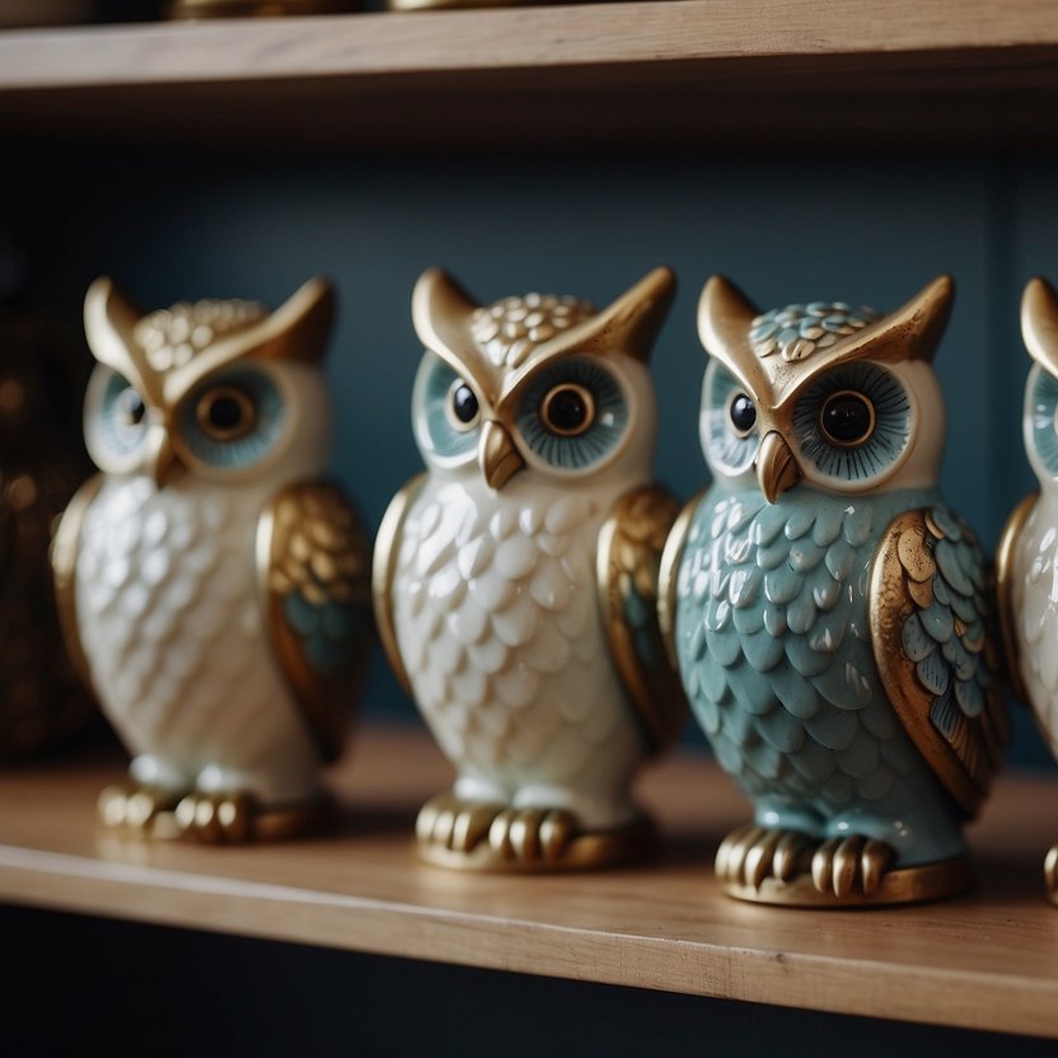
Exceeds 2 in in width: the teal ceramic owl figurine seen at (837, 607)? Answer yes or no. Yes
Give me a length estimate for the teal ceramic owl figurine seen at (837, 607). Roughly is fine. 8 in
